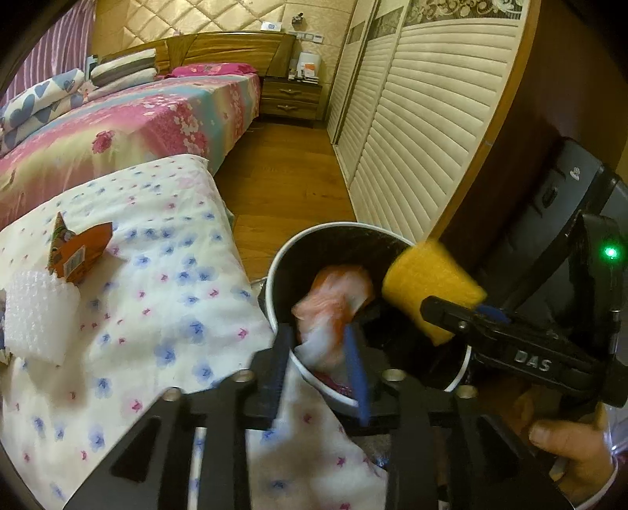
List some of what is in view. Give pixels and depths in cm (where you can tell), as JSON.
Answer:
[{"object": "orange carton", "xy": [78, 251]}, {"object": "bin", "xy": [333, 226], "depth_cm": 25.3}, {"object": "flowered quilt", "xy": [164, 274], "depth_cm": 15.4}, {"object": "orange-and-white wrapper", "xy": [333, 306]}]

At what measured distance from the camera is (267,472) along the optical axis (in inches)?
3.56

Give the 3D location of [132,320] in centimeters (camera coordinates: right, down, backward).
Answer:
(-12.2, 3.3, -12.3)

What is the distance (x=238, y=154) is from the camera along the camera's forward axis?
4.304 feet

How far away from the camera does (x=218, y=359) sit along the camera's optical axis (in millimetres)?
126

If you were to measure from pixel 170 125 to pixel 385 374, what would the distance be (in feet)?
2.398

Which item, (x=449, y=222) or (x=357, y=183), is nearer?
(x=449, y=222)

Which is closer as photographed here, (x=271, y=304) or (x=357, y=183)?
(x=271, y=304)

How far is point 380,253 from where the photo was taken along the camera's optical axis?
276mm

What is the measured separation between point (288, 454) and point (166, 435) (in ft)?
0.256

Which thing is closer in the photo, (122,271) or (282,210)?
(122,271)

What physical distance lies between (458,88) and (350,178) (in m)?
0.854

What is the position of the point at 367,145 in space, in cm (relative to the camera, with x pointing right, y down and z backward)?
(23.4, -58.3, -102.0)

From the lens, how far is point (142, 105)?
440 mm

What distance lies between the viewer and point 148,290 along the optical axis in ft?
0.465

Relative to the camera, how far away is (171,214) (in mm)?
192

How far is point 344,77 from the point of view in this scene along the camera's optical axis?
1.514m

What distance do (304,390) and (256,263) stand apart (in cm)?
71.0
